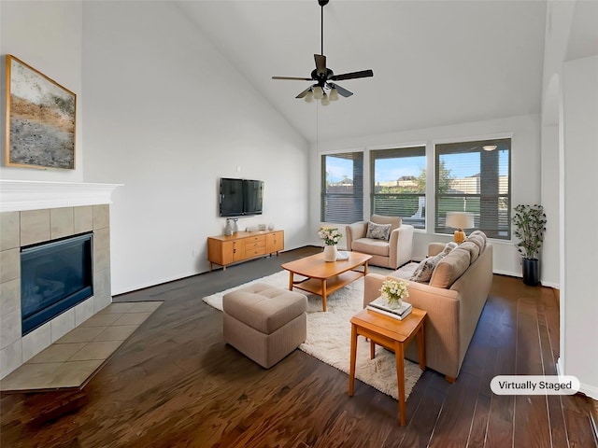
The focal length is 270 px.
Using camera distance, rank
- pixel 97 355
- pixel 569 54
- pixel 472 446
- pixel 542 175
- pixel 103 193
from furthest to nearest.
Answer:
pixel 542 175 → pixel 103 193 → pixel 97 355 → pixel 569 54 → pixel 472 446

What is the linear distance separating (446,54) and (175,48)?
3966 mm

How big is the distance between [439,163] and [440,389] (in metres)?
4.47

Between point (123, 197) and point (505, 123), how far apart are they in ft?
19.8

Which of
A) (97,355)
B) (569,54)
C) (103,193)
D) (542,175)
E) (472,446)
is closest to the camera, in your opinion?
(472,446)

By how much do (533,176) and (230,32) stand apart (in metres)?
5.43

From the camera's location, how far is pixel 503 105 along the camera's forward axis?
14.1 feet

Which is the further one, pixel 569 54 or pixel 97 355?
pixel 97 355

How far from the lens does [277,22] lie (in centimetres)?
398

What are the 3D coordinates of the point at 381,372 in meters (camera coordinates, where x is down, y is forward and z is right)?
(1.13, 2.04, 0.63)

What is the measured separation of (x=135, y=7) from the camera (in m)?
3.64

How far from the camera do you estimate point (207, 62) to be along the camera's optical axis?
462cm

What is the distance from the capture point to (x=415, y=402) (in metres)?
1.77

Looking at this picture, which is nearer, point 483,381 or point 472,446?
point 472,446

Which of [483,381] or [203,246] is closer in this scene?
[483,381]

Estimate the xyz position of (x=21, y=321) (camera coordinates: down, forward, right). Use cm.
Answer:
(80, 219, -226)

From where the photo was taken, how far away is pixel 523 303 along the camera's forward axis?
3346 millimetres

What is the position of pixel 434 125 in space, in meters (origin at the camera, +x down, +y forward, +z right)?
(-1.90, 5.19, 2.62)

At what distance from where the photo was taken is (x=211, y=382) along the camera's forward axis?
6.52 ft

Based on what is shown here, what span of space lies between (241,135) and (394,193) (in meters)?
3.46

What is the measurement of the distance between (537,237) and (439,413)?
378 centimetres

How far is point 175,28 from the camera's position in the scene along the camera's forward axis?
13.5 feet

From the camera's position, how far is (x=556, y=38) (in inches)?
83.2
